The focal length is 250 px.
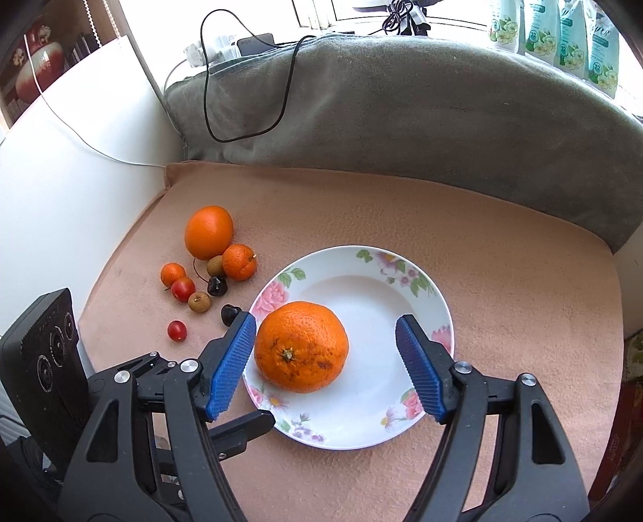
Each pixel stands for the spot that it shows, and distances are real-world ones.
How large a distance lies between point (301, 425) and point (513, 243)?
278 mm

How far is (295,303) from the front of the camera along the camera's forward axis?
184 millimetres

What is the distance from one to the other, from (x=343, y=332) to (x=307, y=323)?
2.9 cm

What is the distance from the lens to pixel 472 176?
0.241 metres

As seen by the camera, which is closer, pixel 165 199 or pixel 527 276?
pixel 527 276

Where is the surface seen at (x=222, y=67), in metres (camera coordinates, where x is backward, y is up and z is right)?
(-0.246, 0.253, -0.137)

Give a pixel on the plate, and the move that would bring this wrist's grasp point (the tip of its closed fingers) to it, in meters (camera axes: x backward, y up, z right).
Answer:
(402, 422), offset (-0.009, -0.083, 0.055)

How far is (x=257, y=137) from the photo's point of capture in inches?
13.44

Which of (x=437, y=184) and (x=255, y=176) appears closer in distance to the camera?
(x=437, y=184)

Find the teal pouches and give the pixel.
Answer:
(570, 44)

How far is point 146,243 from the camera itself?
14.87 inches

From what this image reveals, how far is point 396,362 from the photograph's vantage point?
0.187 metres

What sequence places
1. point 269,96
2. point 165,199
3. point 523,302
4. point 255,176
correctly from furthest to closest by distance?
point 165,199 → point 255,176 → point 269,96 → point 523,302

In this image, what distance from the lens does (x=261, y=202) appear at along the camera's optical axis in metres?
0.354

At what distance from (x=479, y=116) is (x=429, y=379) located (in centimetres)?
23.7

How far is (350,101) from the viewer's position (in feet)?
0.737

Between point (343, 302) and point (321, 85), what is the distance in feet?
0.770

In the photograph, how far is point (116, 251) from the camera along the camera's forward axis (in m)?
0.387

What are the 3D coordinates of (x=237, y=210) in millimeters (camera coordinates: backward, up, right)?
(-359, 66, -130)
